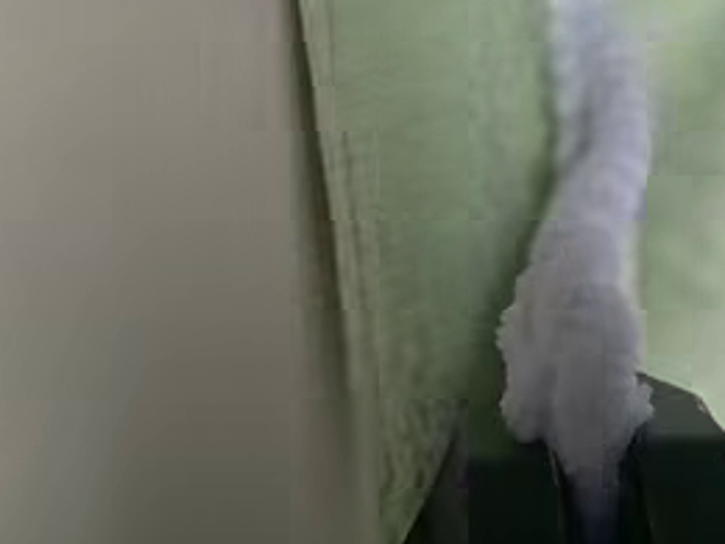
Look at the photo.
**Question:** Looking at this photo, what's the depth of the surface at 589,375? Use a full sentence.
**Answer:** The z-distance from the camera to the surface at 589,375 is 0.077 metres.

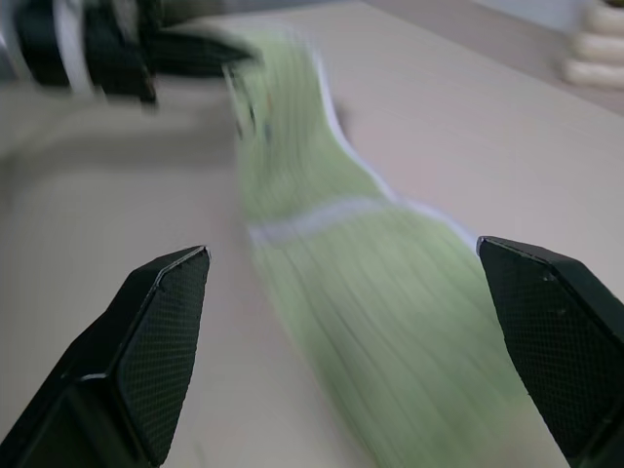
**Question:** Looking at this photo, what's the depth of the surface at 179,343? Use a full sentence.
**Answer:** The z-distance from the camera to the surface at 179,343 is 0.079 metres.

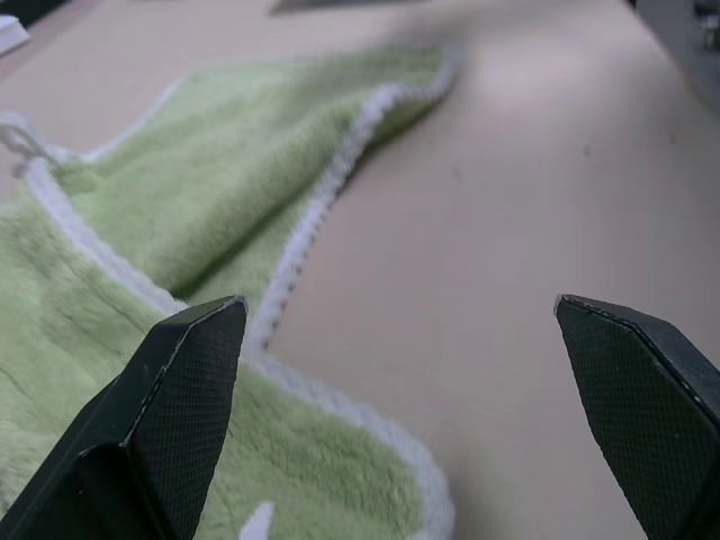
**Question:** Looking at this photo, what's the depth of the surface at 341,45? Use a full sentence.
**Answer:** The z-distance from the camera to the surface at 341,45 is 0.329 metres.

